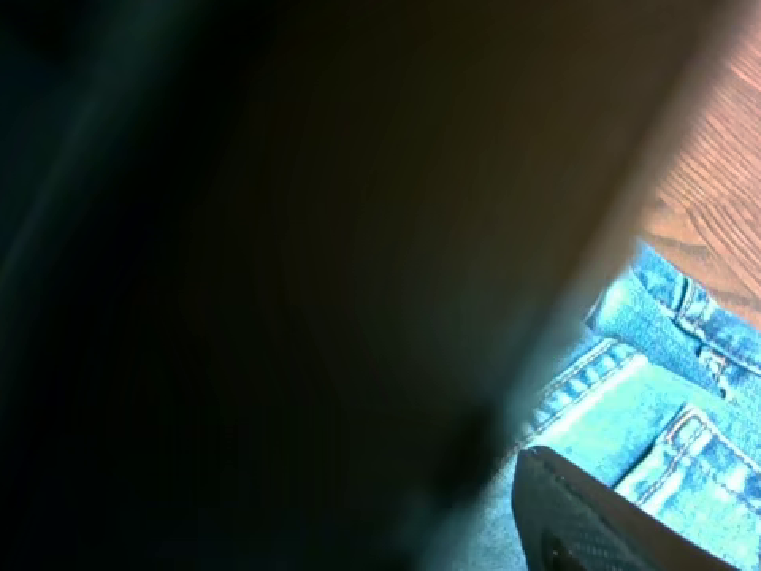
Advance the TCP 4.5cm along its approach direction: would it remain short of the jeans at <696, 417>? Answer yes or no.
yes
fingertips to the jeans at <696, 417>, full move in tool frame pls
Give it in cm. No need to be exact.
right 11cm; down 3cm; forward 6cm
